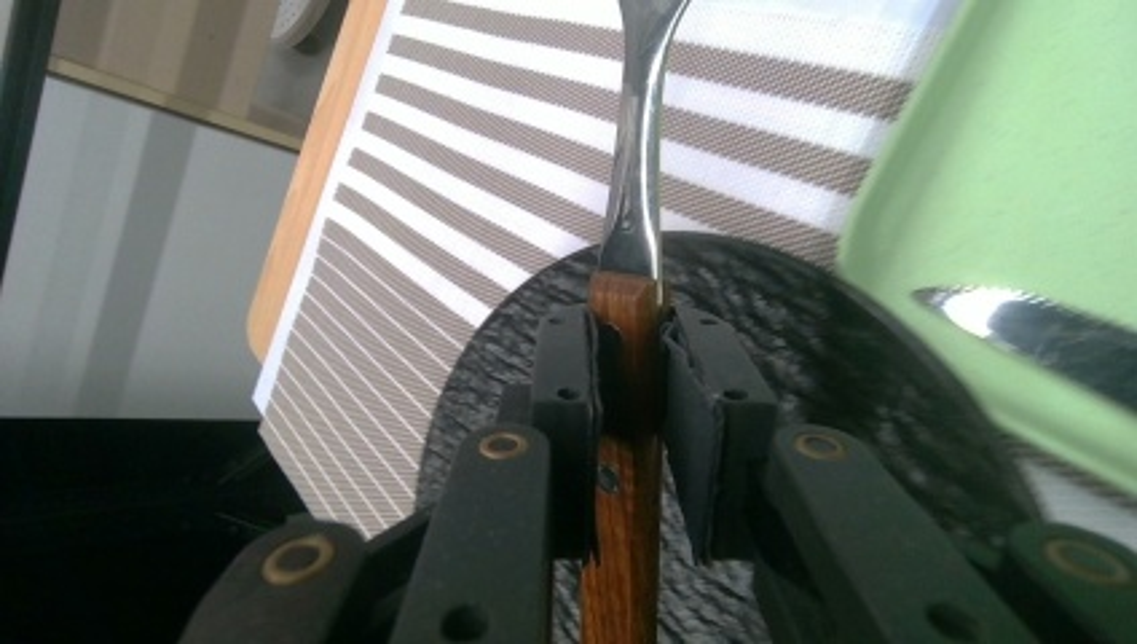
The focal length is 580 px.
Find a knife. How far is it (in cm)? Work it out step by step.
Pixel: (1071, 342)
Edge pixels: (1022, 355), (1047, 301)
Span in the image = sqrt((1047 - 1022)^2 + (355 - 301)^2) = 60 px
True span ≈ 1.3 cm
Depth = focal length * true span / span in the image = 580 * 1.3 / 60 = 12.6 cm
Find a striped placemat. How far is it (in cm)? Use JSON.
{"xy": [467, 189], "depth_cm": 27.4}
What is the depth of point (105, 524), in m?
1.018
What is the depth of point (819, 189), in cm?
17.2
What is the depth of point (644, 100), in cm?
10.0
